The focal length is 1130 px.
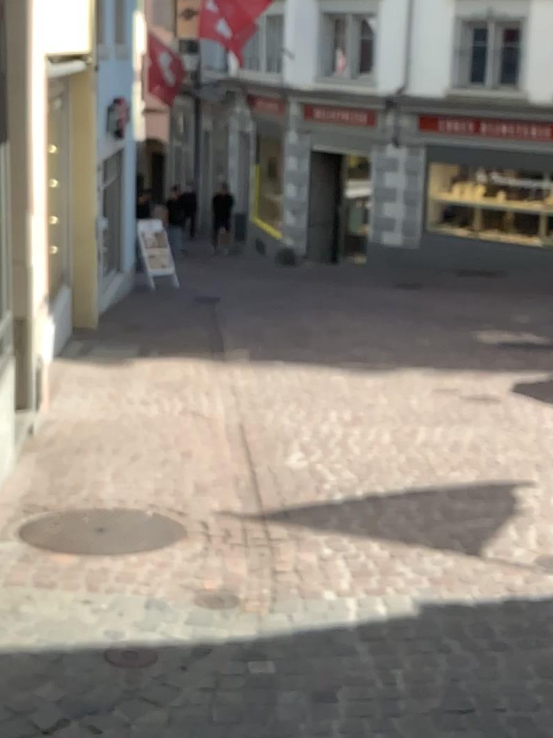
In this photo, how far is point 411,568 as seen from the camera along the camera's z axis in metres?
4.49

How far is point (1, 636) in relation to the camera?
3697 millimetres

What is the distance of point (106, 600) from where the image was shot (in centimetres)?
407

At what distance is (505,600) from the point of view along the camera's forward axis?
417cm

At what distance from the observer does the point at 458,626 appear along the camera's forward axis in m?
3.92

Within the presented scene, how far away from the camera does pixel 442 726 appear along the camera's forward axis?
319 cm

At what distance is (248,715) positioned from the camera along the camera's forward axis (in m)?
3.25

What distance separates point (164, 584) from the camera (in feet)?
13.9
